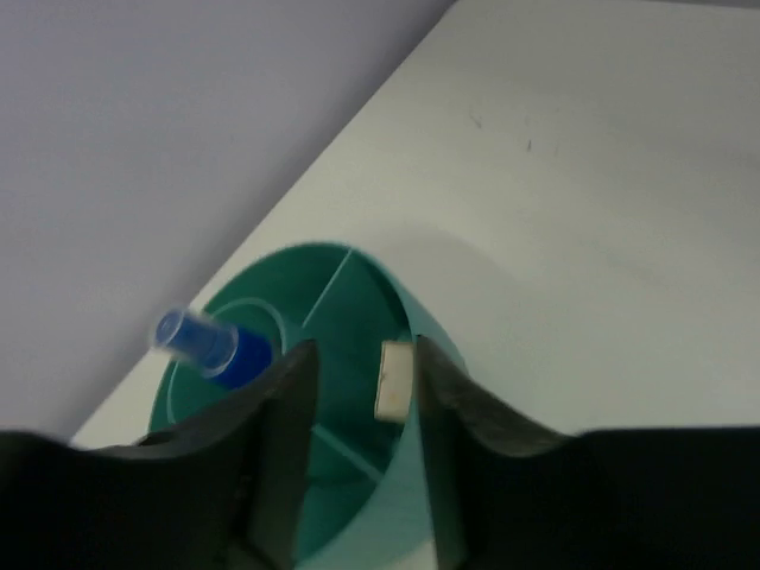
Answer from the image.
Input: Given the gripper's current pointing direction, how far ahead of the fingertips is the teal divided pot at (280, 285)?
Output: That'd be 3.3 in.
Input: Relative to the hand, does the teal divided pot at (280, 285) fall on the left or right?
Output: I'm going with left.
